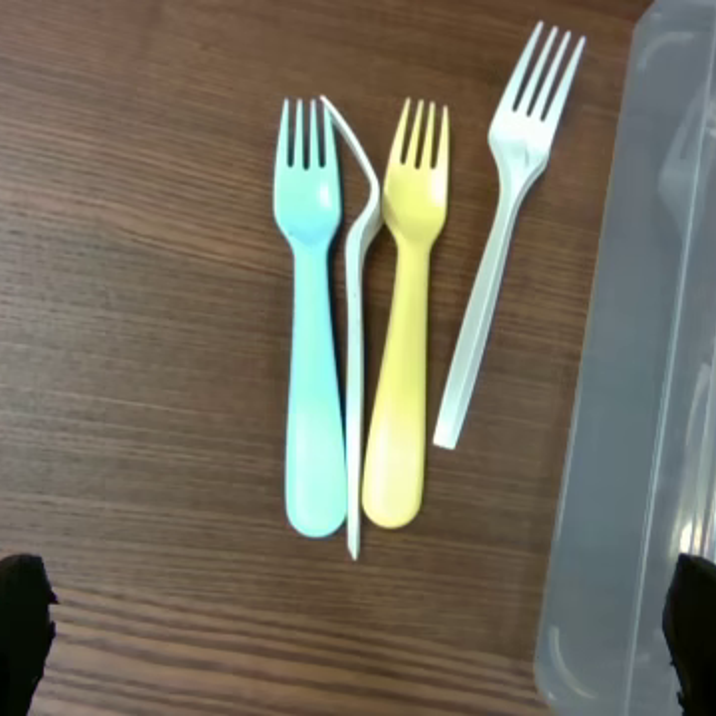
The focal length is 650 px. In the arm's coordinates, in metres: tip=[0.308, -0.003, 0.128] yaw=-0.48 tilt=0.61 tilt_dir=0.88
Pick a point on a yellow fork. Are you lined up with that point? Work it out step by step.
Yellow fork: at (414, 187)
Spot straight below the gripper: (300, 506)
Offset right in the picture ≈ 0.041 m
Offset up in the picture ≈ 0.121 m
Picture right, in the arm's axes = (cos(yaw), sin(yaw)) = (cos(-0.48), sin(-0.48)) = (0.887, -0.462)
Picture up, in the arm's axes = (-sin(yaw), cos(yaw)) = (0.462, 0.887)
Move = offset right × picture right + offset up × picture up = 0.041 × (0.887, -0.462) + 0.121 × (0.462, 0.887) = (0.092, 0.088) m
Goal = tip + move = (0.308, -0.003) + (0.092, 0.088) = (0.400, 0.085) m
Length of the move = √(0.092² + 0.088²) = 0.127 m
Lined up (within 0.02 m)? 0.127 ≥ 0.02, so no
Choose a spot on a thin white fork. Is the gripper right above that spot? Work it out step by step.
Thin white fork: at (526, 120)
Spot straight below the gripper: (300, 506)
Offset right in the picture ≈ 0.087 m
Offset up in the picture ≈ 0.153 m
Picture right, in the arm's axes = (cos(yaw), sin(yaw)) = (cos(-0.48), sin(-0.48)) = (0.887, -0.462)
Picture up, in the arm's axes = (-sin(yaw), cos(yaw)) = (0.462, 0.887)
Move = offset right × picture right + offset up × picture up = 0.087 × (0.887, -0.462) + 0.153 × (0.462, 0.887) = (0.148, 0.096) m
Goal = tip + move = (0.308, -0.003) + (0.148, 0.096) = (0.456, 0.093) m
Length of the move = √(0.148² + 0.096²) = 0.176 m
Lined up (within 0.02 m)? 0.176 ≥ 0.02, so no
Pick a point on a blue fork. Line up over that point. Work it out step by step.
Blue fork: at (309, 187)
Spot straight below the gripper: (300, 506)
Offset right in the picture ≈ 0.000 m
Offset up in the picture ≈ 0.116 m
Picture right, in the arm's axes = (cos(yaw), sin(yaw)) = (cos(-0.48), sin(-0.48)) = (0.887, -0.462)
Picture up, in the arm's axes = (-sin(yaw), cos(yaw)) = (0.462, 0.887)
Move = offset right × picture right + offset up × picture up = 0.000 × (0.887, -0.462) + 0.116 × (0.462, 0.887) = (0.054, 0.103) m
Goal = tip + move = (0.308, -0.003) + (0.054, 0.103) = (0.362, 0.100) m
Length of the move = √(0.054² + 0.103²) = 0.116 m
Lined up already (within 0.02 m)? 0.116 ≥ 0.02, so no
